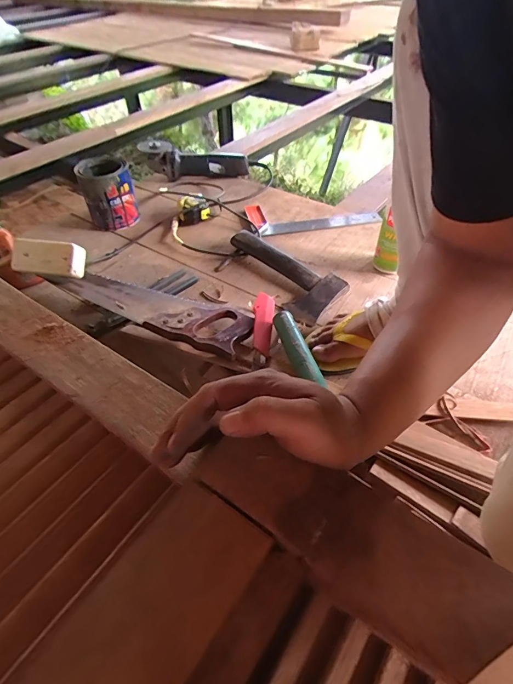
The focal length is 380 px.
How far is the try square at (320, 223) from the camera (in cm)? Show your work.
Endpoints: (243, 212), (381, 220)
Actual size ≈ 32.4 cm
Apparent size = √((381 − 243)² + (220 − 212)²) = 138 px
Distance = focal length × actual size ÷ apparent size = 380 × 32.4 ÷ 138 = 89.2 cm
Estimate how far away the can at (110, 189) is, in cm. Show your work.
Endpoints: (96, 156), (120, 229)
Actual size ≈ 17.1 cm
Apparent size = √((120 − 96)² + (229 − 156)²) = 77 px
Distance = focal length × actual size ÷ apparent size = 380 × 17.1 ÷ 77 = 84.4 cm
